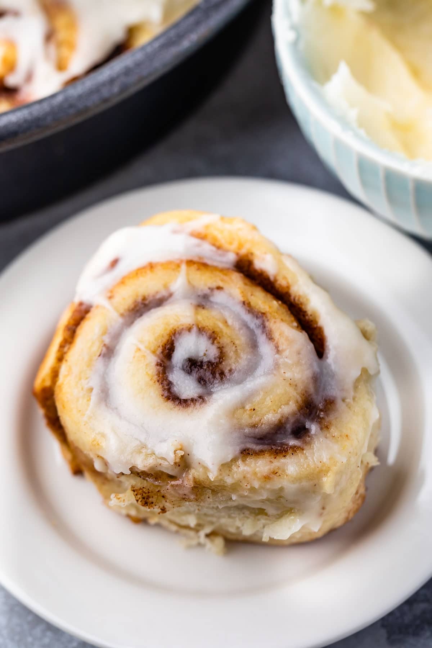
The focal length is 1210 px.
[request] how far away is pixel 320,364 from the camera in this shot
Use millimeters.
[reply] 302
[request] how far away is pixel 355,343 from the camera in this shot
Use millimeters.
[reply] 301
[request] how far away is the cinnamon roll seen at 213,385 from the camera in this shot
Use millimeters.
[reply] 301
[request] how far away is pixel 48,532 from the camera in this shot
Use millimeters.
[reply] 313
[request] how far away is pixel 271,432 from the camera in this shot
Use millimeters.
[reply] 294
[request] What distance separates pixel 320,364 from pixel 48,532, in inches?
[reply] 3.3
